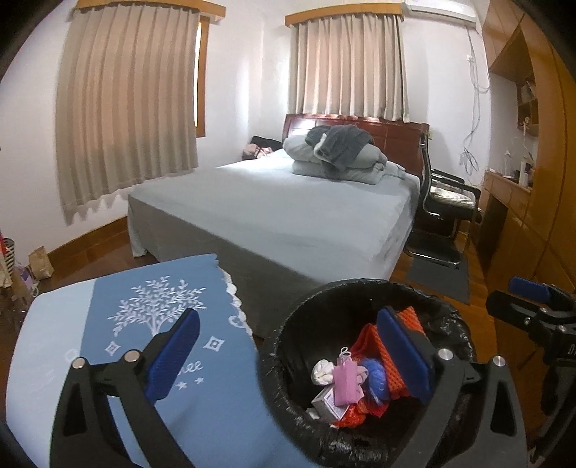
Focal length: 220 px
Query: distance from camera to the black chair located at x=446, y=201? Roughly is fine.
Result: 1.20m
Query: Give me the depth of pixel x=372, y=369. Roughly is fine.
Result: 0.33m
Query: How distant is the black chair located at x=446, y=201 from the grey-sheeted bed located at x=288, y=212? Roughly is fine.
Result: 1.14m
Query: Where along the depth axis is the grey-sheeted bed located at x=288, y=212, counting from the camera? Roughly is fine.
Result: 0.87m
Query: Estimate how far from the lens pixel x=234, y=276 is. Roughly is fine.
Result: 0.78m
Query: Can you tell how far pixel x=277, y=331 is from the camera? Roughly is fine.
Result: 0.30m
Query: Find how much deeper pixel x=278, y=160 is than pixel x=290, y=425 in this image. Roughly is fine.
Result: 2.00m
